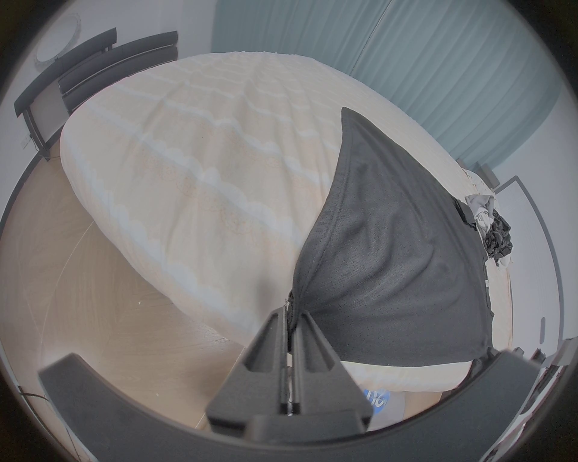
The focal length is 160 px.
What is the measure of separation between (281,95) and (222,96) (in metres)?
0.109

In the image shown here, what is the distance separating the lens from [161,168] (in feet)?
0.374

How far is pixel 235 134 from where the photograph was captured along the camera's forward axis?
154 millimetres

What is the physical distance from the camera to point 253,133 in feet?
0.535

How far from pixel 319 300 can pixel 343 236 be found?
58 mm

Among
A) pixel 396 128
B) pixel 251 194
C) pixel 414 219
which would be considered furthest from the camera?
pixel 396 128

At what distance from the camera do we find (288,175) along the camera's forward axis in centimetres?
15.2

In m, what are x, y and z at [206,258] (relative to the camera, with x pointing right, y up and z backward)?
(-0.057, -0.019, -0.102)

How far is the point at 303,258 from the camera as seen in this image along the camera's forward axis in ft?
0.382

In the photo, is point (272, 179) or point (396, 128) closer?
point (272, 179)

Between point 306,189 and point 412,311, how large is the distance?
177mm

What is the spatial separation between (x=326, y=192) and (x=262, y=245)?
8.7cm

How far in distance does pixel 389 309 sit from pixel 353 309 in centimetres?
4.5

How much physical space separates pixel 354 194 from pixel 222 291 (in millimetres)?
153

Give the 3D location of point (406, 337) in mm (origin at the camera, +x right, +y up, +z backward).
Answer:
(126, -114, -121)

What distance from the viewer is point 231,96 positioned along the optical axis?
0.188 meters

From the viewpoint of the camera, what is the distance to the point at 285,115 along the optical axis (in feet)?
0.663

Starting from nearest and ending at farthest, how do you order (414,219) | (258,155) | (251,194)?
(251,194), (258,155), (414,219)

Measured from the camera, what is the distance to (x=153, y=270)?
0.092 metres

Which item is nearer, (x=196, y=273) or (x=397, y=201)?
(x=196, y=273)

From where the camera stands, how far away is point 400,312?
0.127 meters

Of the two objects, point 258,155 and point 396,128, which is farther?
point 396,128

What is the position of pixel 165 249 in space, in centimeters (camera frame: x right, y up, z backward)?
(-9.0, -1.4, -9.6)
